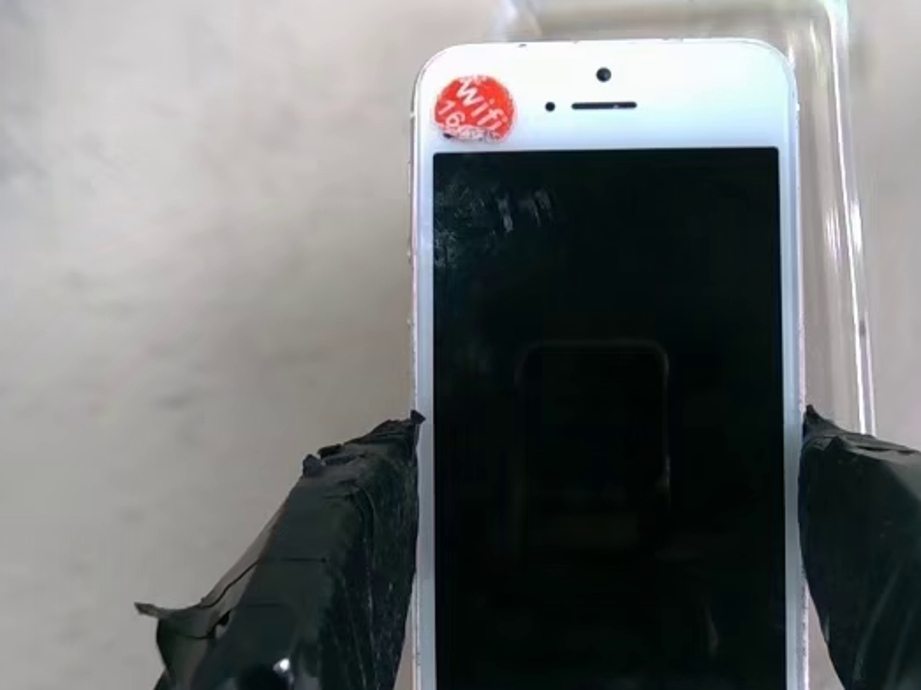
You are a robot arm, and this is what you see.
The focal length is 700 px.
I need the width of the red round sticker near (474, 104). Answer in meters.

The red round sticker near (474, 104): about 0.011 meters.

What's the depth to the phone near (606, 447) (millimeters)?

93 millimeters or so.

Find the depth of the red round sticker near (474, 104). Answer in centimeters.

Its depth is about 9.6 centimeters.

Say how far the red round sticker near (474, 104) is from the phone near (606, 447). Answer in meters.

I get 0.051 meters.

